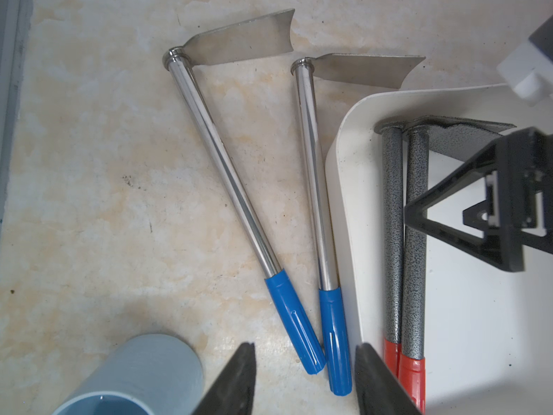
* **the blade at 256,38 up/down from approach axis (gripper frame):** up: 12.7 cm
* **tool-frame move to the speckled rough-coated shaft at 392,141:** right: 10.5 cm, up: 3.5 cm and forward: 19.7 cm
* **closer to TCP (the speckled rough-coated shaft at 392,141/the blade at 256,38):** speckled rough-coated shaft
